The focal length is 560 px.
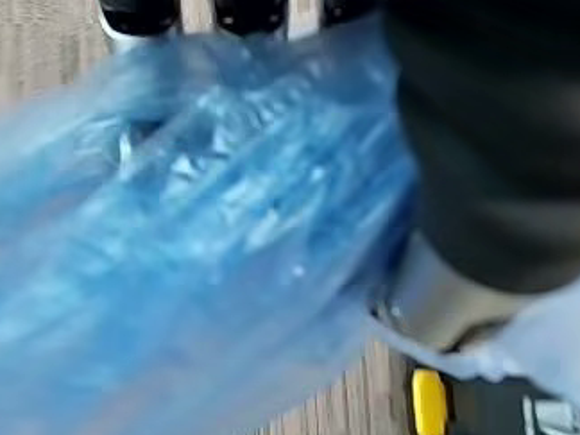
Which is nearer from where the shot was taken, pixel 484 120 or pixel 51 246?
pixel 484 120

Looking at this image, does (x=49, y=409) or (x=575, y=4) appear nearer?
(x=575, y=4)

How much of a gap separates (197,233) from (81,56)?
22.93 inches

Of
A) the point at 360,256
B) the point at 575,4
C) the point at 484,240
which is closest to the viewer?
the point at 575,4

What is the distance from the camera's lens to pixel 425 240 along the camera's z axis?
0.291ft

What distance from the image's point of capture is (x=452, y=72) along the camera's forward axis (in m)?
0.061

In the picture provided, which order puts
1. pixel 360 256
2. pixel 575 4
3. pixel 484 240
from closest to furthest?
pixel 575 4, pixel 484 240, pixel 360 256

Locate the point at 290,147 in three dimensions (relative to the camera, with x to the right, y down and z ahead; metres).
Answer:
(0.000, -0.011, 0.093)

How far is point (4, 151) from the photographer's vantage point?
0.095m

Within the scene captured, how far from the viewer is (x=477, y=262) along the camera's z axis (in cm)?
8.0

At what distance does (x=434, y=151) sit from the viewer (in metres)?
0.072

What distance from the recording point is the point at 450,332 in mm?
102

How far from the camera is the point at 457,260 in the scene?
0.274 ft

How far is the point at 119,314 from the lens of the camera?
96 millimetres

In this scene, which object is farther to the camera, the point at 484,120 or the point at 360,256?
the point at 360,256

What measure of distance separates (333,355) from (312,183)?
4.5 cm

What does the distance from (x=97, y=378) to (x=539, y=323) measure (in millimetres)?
86

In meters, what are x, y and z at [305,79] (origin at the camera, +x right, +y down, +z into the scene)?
(0.003, -0.024, 0.097)

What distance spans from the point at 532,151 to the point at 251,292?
0.057 meters

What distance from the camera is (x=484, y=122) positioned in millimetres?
61

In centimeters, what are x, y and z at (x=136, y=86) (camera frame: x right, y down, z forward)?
(-2.6, -2.3, 10.1)

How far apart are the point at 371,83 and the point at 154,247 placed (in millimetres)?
46
